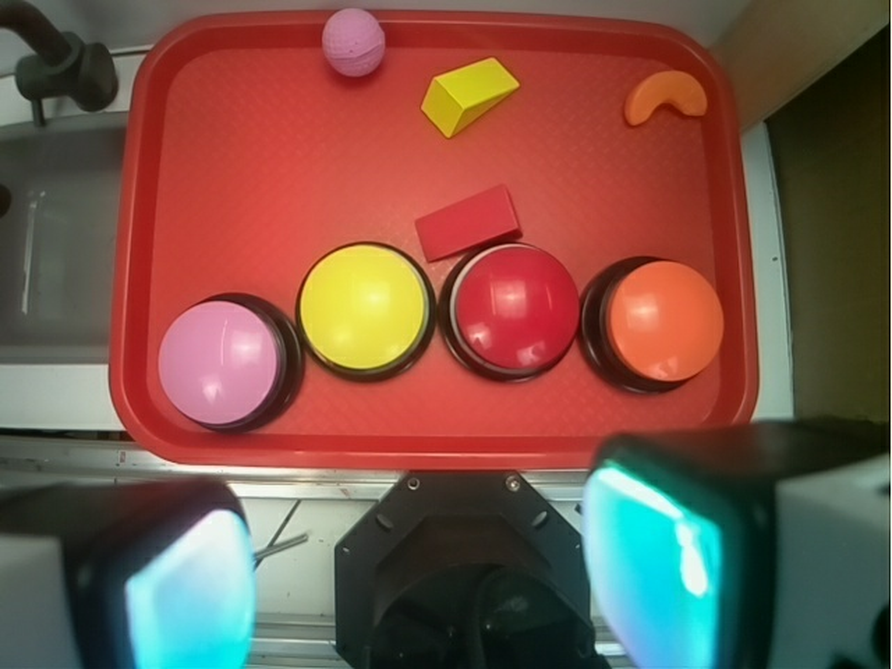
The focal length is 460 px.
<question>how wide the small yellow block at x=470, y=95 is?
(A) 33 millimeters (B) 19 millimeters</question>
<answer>A</answer>
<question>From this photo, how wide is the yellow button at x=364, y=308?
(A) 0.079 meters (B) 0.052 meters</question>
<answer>A</answer>
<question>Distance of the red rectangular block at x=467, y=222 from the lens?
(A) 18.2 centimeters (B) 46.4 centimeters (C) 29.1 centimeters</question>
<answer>C</answer>
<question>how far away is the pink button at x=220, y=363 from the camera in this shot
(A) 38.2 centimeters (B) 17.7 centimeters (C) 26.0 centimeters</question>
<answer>C</answer>
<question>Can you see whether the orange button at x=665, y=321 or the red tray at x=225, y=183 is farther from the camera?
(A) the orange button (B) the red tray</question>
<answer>B</answer>
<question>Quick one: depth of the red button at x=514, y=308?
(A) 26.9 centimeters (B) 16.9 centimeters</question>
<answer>A</answer>
